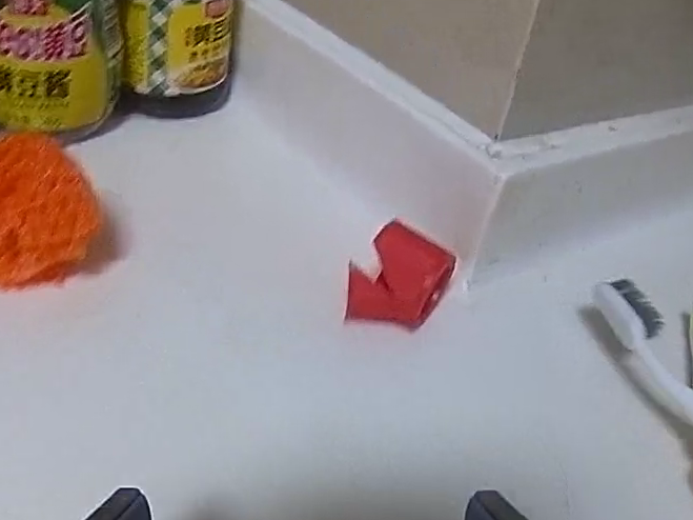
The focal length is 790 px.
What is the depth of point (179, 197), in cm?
34.5
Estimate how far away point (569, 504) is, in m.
0.243
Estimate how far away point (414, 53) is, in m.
0.321
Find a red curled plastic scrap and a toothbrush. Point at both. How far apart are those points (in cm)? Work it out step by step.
Red curled plastic scrap: pixel (401, 285), depth: about 28.3 cm
Toothbrush: pixel (648, 354), depth: about 28.7 cm
Difference across the image: about 10.3 cm
Depth difference = 28.7 - 28.3 = 0.4 cm
Distance = sqrt(difference across the image^2 + depth difference^2) = sqrt(10.3^2 + 0.4^2) = 10.3 cm
